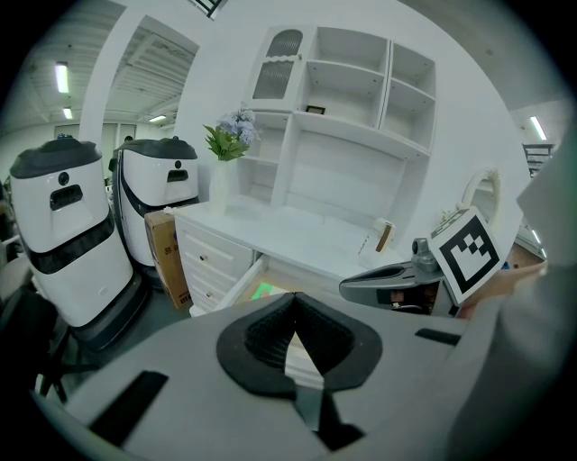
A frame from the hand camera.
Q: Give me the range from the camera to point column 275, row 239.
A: 17.3 inches
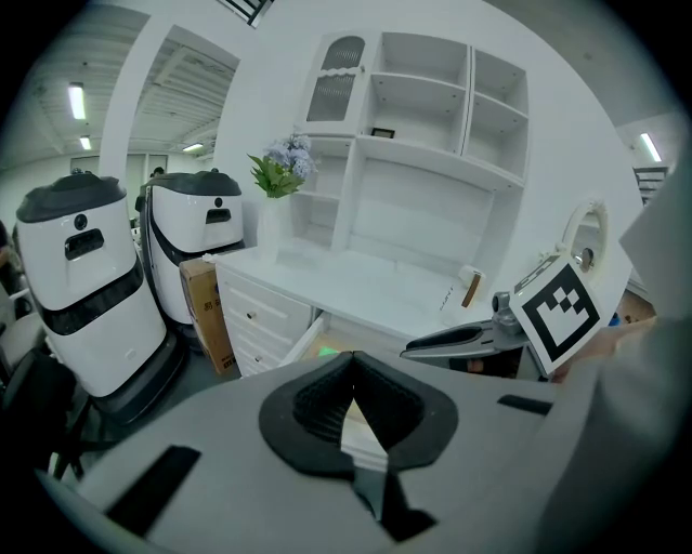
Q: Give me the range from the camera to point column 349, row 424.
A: 9.7 inches
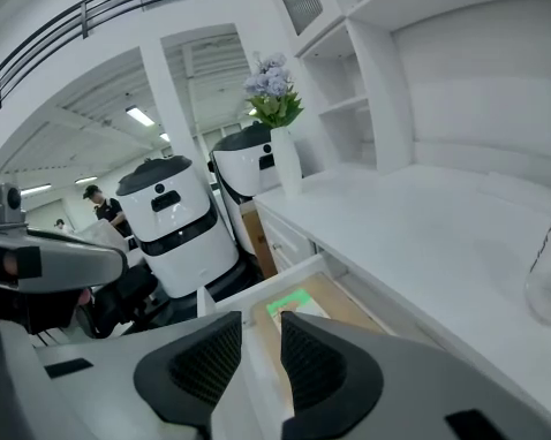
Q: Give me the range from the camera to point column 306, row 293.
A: 10.9 inches
